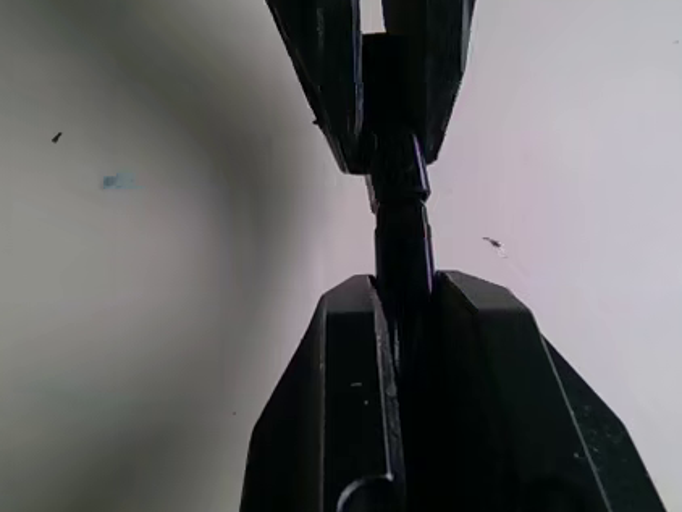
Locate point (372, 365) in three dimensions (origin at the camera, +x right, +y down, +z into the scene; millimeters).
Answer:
(3, 12, 69)

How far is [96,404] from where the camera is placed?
0.323 feet

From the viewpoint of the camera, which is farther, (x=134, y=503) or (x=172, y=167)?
(x=172, y=167)

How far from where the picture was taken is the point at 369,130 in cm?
10.6

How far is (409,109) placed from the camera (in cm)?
10.6

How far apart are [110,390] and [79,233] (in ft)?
0.094

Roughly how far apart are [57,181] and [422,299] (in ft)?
0.225

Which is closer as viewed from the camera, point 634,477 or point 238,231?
point 634,477

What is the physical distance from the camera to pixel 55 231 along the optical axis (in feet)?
0.356

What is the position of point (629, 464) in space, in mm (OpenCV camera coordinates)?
(28, 20, 62)

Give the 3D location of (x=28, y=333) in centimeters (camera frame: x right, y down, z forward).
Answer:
(-5.0, 1.3, 10.0)

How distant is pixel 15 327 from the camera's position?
100mm

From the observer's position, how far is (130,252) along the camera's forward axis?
0.112m

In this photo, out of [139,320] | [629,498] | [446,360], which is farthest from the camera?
[139,320]

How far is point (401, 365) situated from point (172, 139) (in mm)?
67

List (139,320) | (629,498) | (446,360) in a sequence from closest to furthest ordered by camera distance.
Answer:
(629,498), (446,360), (139,320)

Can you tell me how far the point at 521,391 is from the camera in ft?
0.215

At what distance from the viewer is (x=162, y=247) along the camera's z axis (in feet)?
0.376

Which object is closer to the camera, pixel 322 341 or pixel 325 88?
pixel 322 341

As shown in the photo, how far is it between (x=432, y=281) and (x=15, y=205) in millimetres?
72

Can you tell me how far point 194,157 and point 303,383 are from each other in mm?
68

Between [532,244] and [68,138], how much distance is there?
98 mm

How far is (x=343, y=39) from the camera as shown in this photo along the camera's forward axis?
97 millimetres
